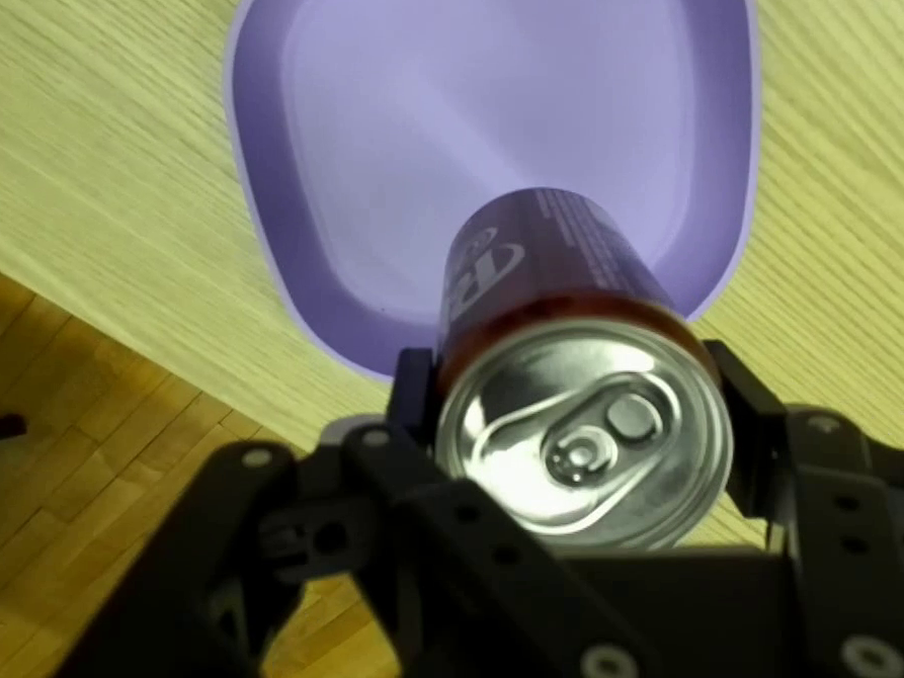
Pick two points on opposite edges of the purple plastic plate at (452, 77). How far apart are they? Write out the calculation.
True size ≈ 18.6 cm
Opposite edges: (238, 162), (756, 162)
Apparent size = 756 − 238 = 518 px
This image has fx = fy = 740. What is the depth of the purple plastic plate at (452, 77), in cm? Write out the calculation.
Depth = focal length × true size / apparent size = 740 × 18.6 / 518 = 26.6 cm
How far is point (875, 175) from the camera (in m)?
0.299
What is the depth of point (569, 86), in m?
0.279
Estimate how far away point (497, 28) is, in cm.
26.9
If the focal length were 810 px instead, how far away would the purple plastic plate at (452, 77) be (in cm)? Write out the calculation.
Depth = focal length × true size / apparent size = 810 × 18.6 / 518 = 29.1 cm
